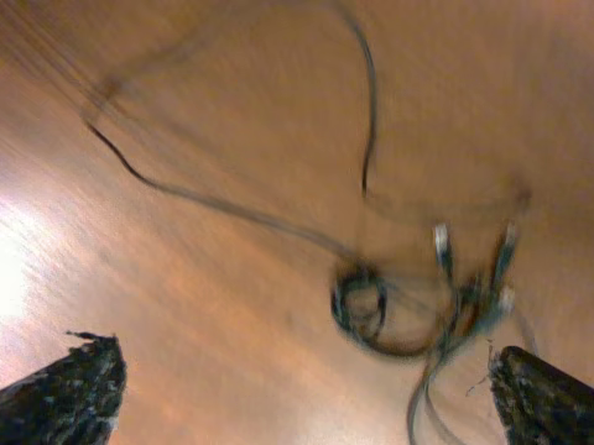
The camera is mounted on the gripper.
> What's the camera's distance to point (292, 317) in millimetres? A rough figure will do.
Roughly 340 millimetres.
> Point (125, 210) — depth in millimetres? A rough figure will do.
Roughly 345 millimetres.
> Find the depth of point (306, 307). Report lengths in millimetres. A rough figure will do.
Roughly 339 millimetres.
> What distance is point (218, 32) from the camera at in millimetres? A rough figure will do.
Roughly 332 millimetres.
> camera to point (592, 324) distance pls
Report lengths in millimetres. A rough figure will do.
Roughly 324 millimetres.
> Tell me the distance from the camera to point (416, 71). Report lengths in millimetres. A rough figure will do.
Roughly 323 millimetres.
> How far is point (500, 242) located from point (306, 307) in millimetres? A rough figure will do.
Roughly 171 millimetres.
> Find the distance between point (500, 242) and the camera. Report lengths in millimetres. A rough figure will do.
Roughly 325 millimetres.
